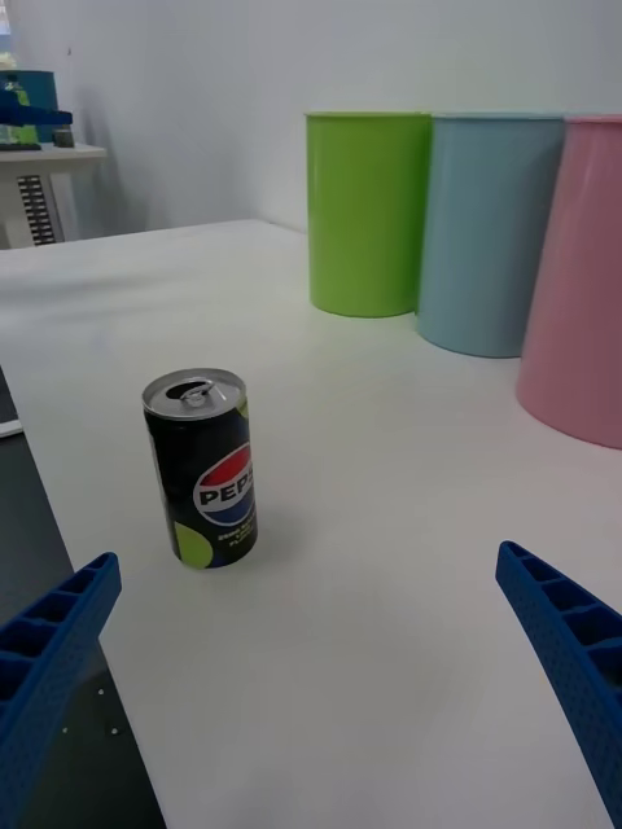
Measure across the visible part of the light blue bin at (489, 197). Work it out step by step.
Physical span: about 22.1 cm
Opposite edges: (479, 355), (500, 115)
Span in the image = sqrt((500 - 479)^2 + (355 - 115)^2) = 241 px
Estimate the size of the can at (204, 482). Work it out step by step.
Physical span: about 11.1 cm
Opposite edges: (191, 370), (215, 566)
Span in the image = sqrt((215 - 191)^2 + (566 - 370)^2) = 197 px
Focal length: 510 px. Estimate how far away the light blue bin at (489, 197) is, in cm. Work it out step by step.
Depth = focal length * physical span / span in the image = 510 * 22.1 / 241 = 46.8 cm
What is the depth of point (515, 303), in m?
0.50
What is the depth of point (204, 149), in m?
1.29
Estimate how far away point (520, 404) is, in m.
0.45
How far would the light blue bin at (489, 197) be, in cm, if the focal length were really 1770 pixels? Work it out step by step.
Depth = focal length * physical span / span in the image = 1770 * 22.1 / 241 = 162.3 cm
